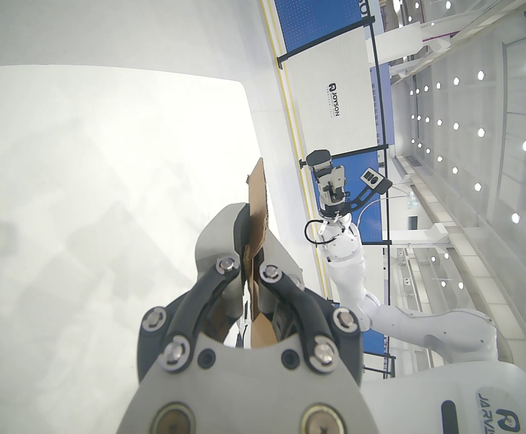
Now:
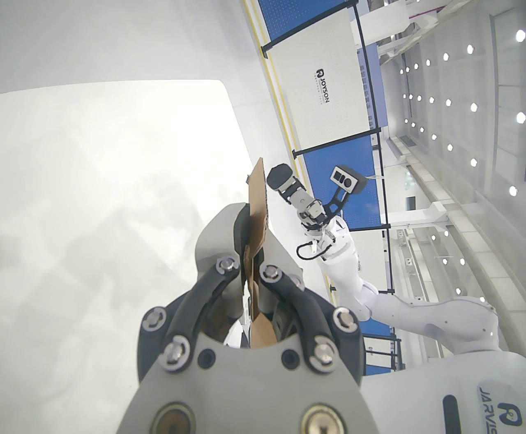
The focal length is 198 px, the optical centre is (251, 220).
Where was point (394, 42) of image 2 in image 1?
[406, 64]
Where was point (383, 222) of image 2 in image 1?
[384, 239]
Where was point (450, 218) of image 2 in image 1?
[451, 241]
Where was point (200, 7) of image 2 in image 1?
[222, 14]
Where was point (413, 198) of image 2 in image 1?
[415, 218]
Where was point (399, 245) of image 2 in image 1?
[398, 264]
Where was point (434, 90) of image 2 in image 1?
[442, 112]
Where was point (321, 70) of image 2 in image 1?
[333, 85]
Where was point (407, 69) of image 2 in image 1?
[417, 90]
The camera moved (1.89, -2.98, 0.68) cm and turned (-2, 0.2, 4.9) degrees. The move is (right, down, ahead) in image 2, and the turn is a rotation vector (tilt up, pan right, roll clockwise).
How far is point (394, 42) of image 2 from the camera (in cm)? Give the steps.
Same point in image 1: (406, 64)
Lens distortion: too large to triangulate
Estimated depth: about 379.7 cm
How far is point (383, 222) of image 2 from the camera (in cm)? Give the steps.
Same point in image 1: (384, 239)
Lens distortion: small
Corrected for the turn = (384, 239) rotated by (2, -0.2, -4.9) degrees = (384, 221)
Parallax in x = 384 - 383 = 1 px, too small to triangulate
Estimated depth: about 302.6 cm
